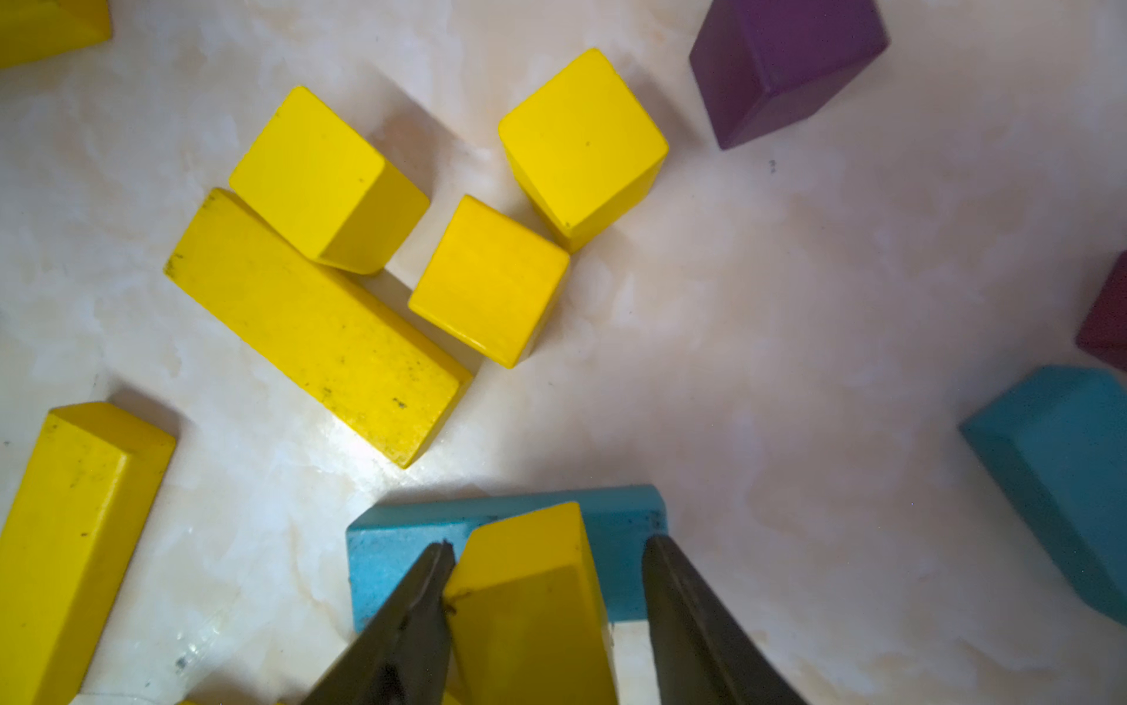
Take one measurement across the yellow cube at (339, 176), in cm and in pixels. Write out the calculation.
Physical span ≈ 3.0 cm
Edges: (285, 238), (369, 143)
Span in the image = √((369 − 285)² + (238 − 143)²) = 127 px
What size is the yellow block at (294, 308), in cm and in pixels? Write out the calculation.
Physical span ≈ 9.1 cm
Edges: (190, 225), (441, 424)
Span in the image = √((441 − 190)² + (424 − 225)²) = 320 px
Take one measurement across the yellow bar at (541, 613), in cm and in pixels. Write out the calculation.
Physical span ≈ 3.1 cm
Edges: (450, 632), (602, 601)
Span in the image = √((602 − 450)² + (632 − 601)²) = 155 px
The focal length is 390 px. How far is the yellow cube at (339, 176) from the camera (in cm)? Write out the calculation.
Depth = focal length × physical span / span in the image = 390 × 3.0 / 127 = 9.2 cm
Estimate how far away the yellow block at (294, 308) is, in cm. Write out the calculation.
Depth = focal length × physical span / span in the image = 390 × 9.1 / 320 = 11.1 cm
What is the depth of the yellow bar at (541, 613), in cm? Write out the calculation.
Depth = focal length × physical span / span in the image = 390 × 3.1 / 155 = 7.8 cm
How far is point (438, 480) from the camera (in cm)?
12.5
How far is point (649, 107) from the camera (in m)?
0.12
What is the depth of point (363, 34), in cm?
12.6
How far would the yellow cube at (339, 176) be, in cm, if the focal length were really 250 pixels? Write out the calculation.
Depth = focal length × physical span / span in the image = 250 × 3.0 / 127 = 5.9 cm
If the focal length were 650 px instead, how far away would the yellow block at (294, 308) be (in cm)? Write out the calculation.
Depth = focal length × physical span / span in the image = 650 × 9.1 / 320 = 18.5 cm
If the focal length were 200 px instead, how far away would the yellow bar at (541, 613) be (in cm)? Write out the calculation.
Depth = focal length × physical span / span in the image = 200 × 3.1 / 155 = 4.0 cm
